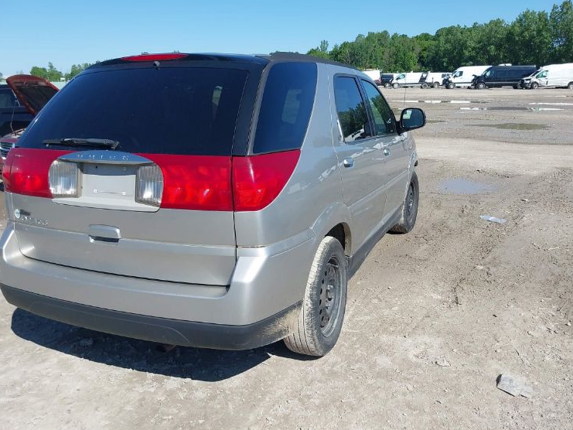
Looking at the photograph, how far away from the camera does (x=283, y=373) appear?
3.23 metres

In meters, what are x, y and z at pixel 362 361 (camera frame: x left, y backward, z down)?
(-0.49, -3.33, 0.94)

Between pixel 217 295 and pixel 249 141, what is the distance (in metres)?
0.79

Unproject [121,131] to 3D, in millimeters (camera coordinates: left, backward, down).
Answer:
(896, -2761, -450)

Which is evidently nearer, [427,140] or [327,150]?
[327,150]

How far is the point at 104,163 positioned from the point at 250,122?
0.80 m

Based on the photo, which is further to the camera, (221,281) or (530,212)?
(530,212)

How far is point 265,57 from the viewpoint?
3107 millimetres

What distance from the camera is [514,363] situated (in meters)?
3.28

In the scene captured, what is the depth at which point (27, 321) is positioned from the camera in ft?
12.9

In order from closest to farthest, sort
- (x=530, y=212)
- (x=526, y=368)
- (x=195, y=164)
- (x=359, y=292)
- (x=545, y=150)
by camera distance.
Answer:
(x=195, y=164), (x=526, y=368), (x=359, y=292), (x=530, y=212), (x=545, y=150)

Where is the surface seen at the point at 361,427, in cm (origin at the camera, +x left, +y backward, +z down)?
(-39, -271, 111)

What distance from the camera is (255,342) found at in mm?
2681

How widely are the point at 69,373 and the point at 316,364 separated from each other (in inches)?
61.1

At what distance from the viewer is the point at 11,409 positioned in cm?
287

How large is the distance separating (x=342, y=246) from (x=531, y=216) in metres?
4.01

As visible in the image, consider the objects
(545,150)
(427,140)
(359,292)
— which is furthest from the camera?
(427,140)

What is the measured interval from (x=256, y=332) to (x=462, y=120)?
1945 cm

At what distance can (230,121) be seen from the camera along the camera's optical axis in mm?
2618

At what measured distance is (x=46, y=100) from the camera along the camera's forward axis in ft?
26.6

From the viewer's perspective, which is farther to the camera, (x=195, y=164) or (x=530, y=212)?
(x=530, y=212)

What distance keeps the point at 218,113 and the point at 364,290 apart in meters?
2.40

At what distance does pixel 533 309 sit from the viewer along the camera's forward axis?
4.03 meters
